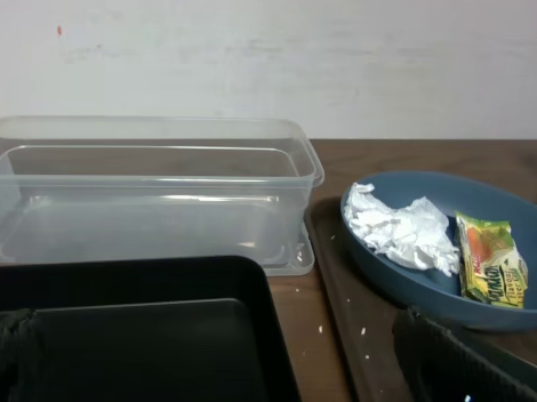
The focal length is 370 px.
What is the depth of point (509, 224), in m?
0.368
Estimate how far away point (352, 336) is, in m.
0.289
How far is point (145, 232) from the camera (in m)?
0.325
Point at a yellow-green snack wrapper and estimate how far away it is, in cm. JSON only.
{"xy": [493, 272], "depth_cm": 32.4}
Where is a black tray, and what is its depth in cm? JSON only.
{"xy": [162, 329], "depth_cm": 29.2}
